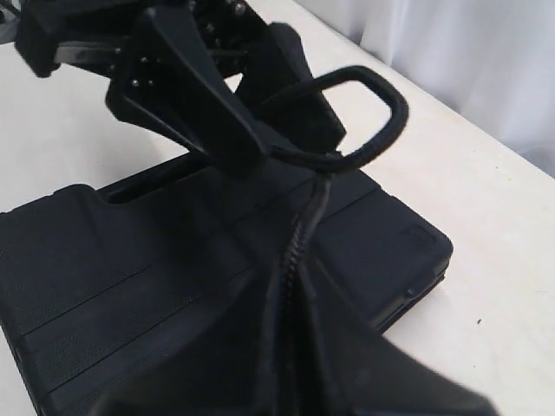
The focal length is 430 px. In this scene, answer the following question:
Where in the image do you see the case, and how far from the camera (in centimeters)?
(104, 276), 26.9 centimeters

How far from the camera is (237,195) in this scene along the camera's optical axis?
1.069ft

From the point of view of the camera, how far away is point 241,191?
33.0cm

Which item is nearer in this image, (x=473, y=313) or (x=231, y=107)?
(x=231, y=107)

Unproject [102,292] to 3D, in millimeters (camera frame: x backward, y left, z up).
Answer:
(-262, 105, -62)

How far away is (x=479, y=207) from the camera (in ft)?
1.352

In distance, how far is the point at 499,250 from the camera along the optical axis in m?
0.378

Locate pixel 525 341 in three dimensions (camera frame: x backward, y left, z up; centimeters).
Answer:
(-32.1, -18.6, -11.3)

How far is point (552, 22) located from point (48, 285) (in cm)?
46.5

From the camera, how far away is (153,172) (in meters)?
0.357

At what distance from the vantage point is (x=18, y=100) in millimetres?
469

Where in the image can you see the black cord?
[300, 235]

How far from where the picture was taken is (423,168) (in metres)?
0.445

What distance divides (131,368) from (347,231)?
0.163m

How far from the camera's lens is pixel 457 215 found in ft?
1.323

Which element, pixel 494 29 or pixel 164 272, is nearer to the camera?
pixel 164 272

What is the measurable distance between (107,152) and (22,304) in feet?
0.659

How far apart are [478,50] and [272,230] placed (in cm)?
32.9
